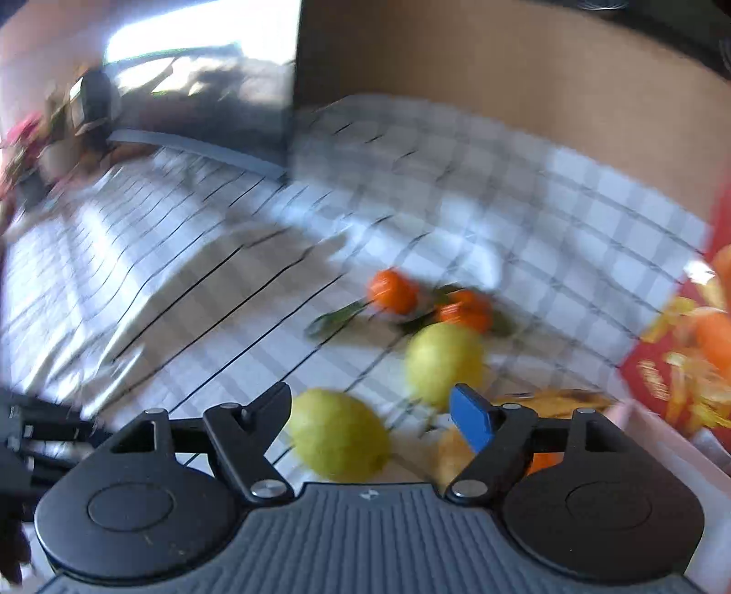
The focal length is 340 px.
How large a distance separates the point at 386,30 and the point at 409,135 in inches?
5.17

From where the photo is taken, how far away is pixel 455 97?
29.5 centimetres

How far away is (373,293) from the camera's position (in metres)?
0.301

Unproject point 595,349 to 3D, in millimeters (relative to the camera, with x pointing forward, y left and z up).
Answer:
(273, -216, -40)

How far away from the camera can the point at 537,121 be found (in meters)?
0.257

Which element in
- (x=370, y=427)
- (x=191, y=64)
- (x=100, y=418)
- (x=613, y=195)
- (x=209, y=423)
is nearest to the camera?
(x=209, y=423)

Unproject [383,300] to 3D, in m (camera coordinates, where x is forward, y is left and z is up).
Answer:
(0.295, -0.013, 0.006)

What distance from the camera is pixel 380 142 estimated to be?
0.351 metres

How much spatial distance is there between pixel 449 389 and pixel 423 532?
17.8cm

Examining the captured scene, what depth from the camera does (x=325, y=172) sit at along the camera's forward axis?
392 millimetres

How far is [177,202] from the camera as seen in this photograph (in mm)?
378

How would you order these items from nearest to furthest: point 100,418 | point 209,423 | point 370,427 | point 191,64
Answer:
point 209,423, point 370,427, point 100,418, point 191,64

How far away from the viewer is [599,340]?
27.0 cm

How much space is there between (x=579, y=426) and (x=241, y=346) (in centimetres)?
26.9

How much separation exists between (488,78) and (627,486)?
1.121 ft

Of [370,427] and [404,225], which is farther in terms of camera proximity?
[404,225]

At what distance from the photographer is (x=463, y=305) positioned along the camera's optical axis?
0.910ft

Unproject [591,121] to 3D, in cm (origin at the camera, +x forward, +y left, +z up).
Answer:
(22.2, -19.8, 16.4)

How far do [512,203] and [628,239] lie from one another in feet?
0.406

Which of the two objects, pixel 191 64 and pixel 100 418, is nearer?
pixel 100 418

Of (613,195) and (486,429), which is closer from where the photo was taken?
(486,429)

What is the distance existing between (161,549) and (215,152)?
17.14 inches

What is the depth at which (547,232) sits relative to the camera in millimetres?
293
